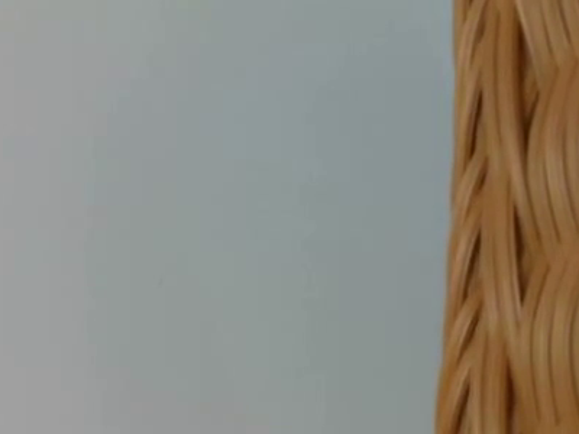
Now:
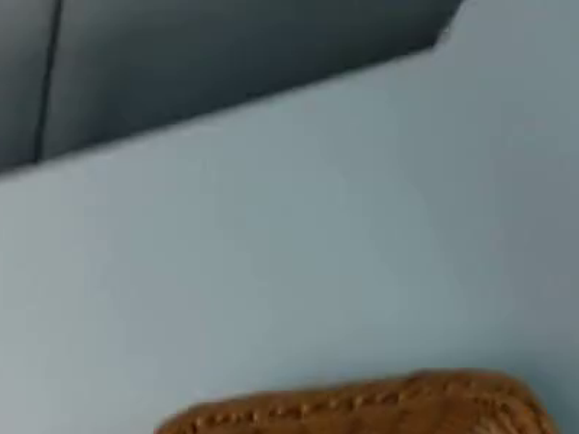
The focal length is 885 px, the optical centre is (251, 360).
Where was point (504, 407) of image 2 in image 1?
out of view
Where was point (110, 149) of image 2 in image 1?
out of view
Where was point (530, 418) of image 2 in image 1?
out of view
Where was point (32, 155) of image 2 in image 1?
out of view
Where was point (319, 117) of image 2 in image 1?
out of view
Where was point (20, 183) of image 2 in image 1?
out of view
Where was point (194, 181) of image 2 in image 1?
out of view
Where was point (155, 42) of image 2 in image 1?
out of view
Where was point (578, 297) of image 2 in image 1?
out of view
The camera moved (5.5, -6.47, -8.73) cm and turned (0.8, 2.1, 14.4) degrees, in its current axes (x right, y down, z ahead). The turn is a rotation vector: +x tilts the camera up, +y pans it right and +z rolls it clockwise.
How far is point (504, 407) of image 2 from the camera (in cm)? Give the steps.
Match in image 1: out of view, so can't triangulate
Depth by eye ≈ 40.4 cm
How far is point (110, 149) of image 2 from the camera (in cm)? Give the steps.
Match in image 1: out of view, so can't triangulate
Depth by eye ≈ 44.2 cm
